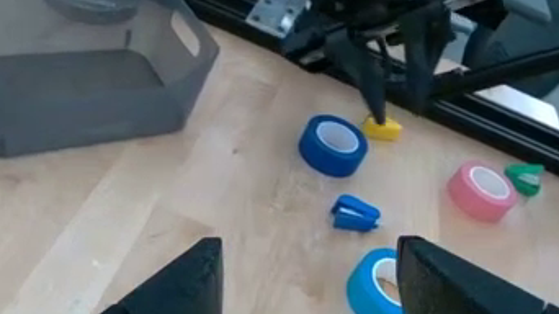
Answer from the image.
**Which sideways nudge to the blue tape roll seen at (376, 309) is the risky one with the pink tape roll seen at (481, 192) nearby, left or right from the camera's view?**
right

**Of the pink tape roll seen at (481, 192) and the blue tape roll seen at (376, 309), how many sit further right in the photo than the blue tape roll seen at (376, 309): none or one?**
one

